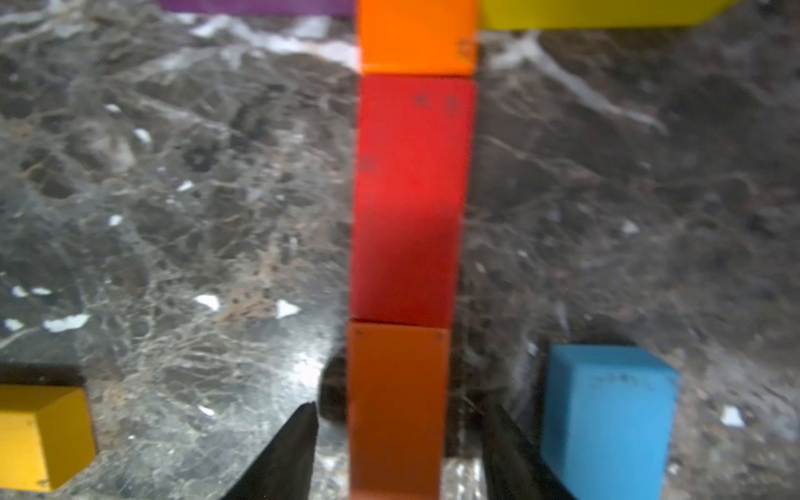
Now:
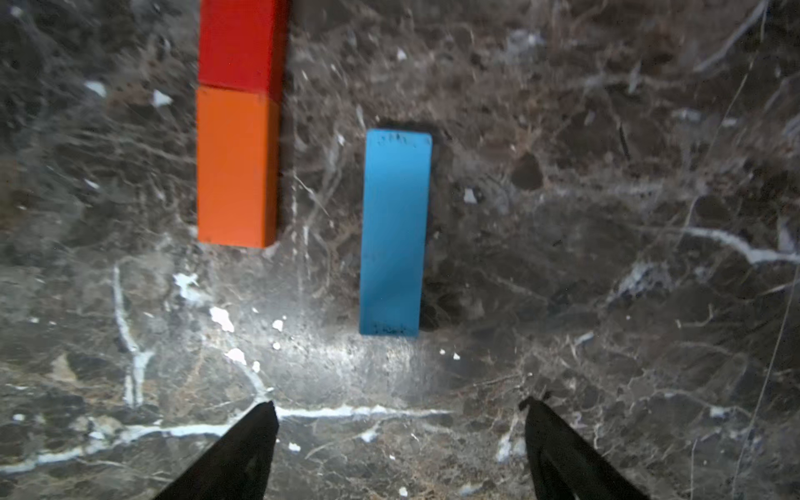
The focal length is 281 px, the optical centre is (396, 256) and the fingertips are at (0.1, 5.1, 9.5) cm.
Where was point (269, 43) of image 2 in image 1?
[452, 263]
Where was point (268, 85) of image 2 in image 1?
[449, 314]
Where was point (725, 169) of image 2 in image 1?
out of view
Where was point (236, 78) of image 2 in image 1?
[404, 311]
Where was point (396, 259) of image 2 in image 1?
out of view
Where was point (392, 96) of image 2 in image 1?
[613, 285]
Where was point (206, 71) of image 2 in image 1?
[361, 302]
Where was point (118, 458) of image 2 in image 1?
out of view
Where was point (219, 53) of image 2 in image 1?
[381, 278]
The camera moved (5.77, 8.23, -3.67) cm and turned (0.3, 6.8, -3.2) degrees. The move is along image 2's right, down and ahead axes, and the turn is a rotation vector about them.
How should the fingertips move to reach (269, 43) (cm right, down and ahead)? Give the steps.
In image 1: (452, 263)
Lens distortion: small
With the camera's turn undone = (452, 263) rotated by (-0.3, -6.8, 3.2) degrees = (417, 266)
Disparity in y = 266 - 43 = 223 px
Pixels from centre = 266 - 256 = 10 px
Depth = (focal length * move down - pixels from centre * move ahead) / disparity = (281 * 8.23 - 10 * (-3.67)) / 223 = (2312.63 - (-36.7)) / 223 = 2349.33 / 223 = 10.5 cm
Right of the camera ≈ -4.7 cm
Down from the camera ≈ -7.4 cm
From the fingertips = (right, down, depth) - fingertips = (-4.7, -7.4, 10.5) - (0.1, 5.1, 9.5) = (-4.8, -12.5, 1.0) cm
Would the fingertips close on that exact spot? no
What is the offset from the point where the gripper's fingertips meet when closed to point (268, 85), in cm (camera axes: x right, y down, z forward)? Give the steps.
In image 1: (449, 314)
Lens distortion: small
With the camera's turn undone = (449, 314) rotated by (-0.3, -6.8, 3.2) degrees = (412, 317)
Disparity in y = 317 - 85 = 232 px
Pixels from centre = 317 - 256 = 61 px
Depth = (focal length * move down - pixels from centre * move ahead) / disparity = (281 * 8.23 - 61 * (-3.67)) / 232 = (2312.63 - (-223.87)) / 232 = 2536.5 / 232 = 10.9 cm
Right of the camera ≈ -4.9 cm
Down from the camera ≈ -6.2 cm
From the fingertips = (right, down, depth) - fingertips = (-4.9, -6.2, 10.9) - (0.1, 5.1, 9.5) = (-5.0, -11.3, 1.4) cm
Would the fingertips close on that exact spot? no
